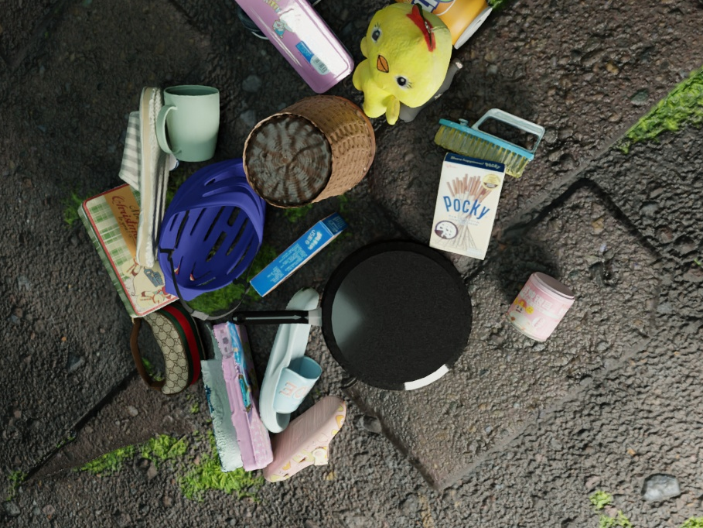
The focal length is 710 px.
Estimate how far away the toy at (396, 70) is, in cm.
94.0
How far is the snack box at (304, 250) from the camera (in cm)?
107.7
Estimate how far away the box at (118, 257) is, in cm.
114.3
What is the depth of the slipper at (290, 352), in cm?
111.3
